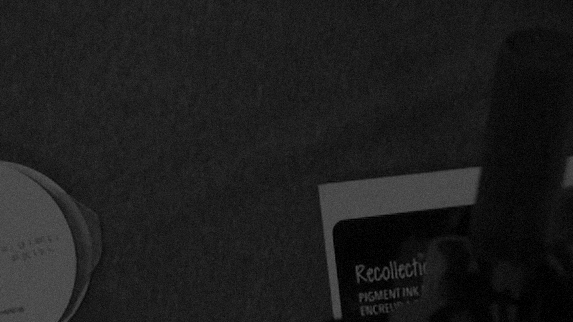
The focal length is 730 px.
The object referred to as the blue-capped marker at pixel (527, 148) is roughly 5 centimetres long.
